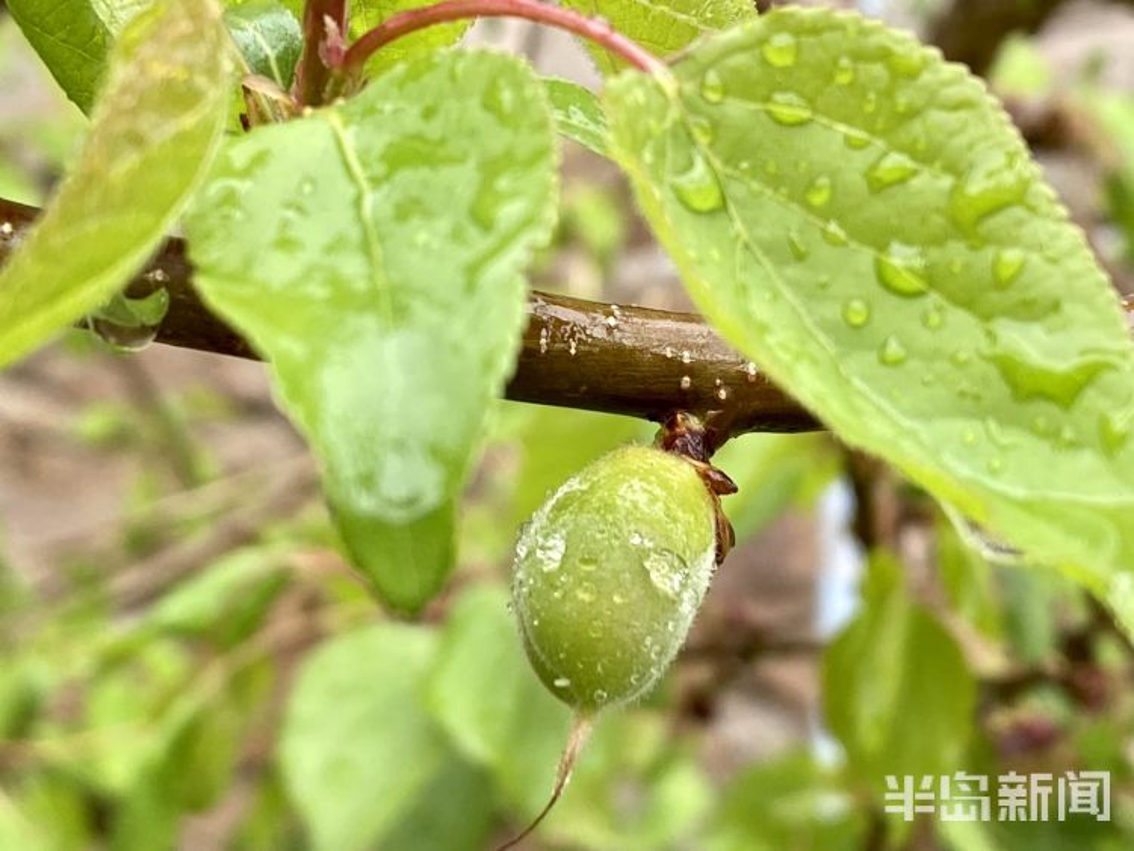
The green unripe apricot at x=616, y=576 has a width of 14 millimeters.
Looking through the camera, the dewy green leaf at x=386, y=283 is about 125 millimeters away.
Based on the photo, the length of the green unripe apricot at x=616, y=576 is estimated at 20 millimeters.
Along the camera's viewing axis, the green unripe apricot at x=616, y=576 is 143 millimeters out.
